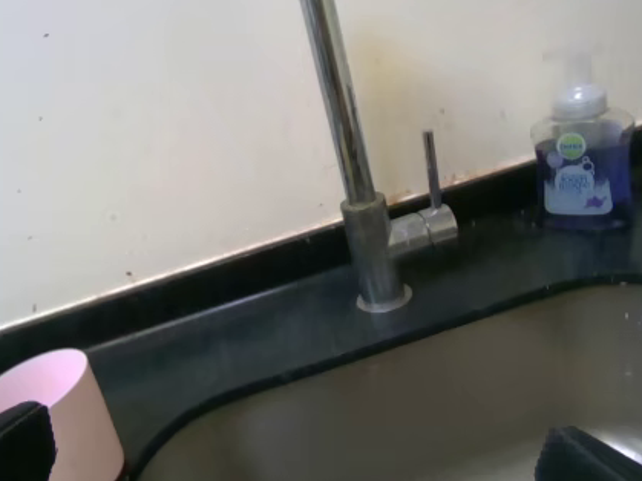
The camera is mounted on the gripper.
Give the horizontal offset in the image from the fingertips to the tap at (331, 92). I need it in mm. right 20
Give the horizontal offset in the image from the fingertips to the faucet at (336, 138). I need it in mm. right 25
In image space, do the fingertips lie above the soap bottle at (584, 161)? no
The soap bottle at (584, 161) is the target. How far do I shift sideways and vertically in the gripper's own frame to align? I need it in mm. right 232, then down 43
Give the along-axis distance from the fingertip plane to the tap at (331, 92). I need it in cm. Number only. 30.3
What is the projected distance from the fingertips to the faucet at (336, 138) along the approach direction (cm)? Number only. 30.2
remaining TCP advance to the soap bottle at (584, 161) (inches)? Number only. 13.2
